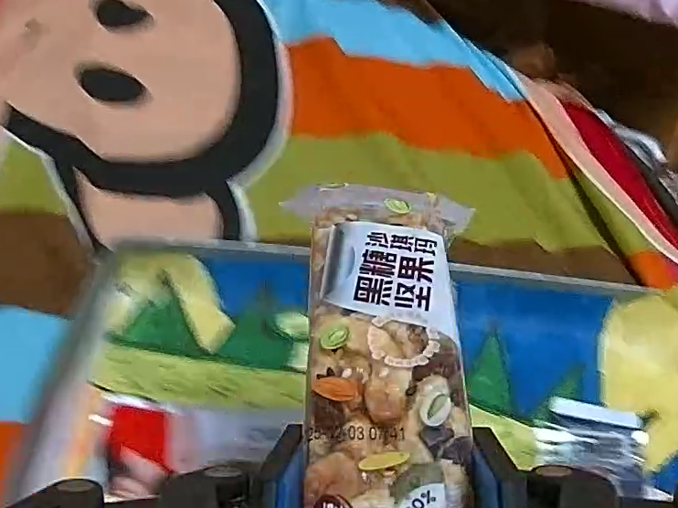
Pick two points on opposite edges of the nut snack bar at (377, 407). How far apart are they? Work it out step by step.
True size ≈ 3.5 cm
Endpoints: (307, 410), (467, 404)
Size in pixels = √((467 - 307)² + (410 - 404)²) = 160 px
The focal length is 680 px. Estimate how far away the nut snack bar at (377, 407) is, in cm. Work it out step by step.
Distance from the camera = focal length × true size / size in pixels = 680 × 3.5 / 160 = 14.9 cm
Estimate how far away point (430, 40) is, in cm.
53.2
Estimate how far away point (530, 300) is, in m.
0.367
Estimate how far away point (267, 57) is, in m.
0.452
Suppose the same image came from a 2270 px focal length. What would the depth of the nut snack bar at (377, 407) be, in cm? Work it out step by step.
Distance from the camera = focal length × true size / size in pixels = 2270 × 3.5 / 160 = 49.7 cm
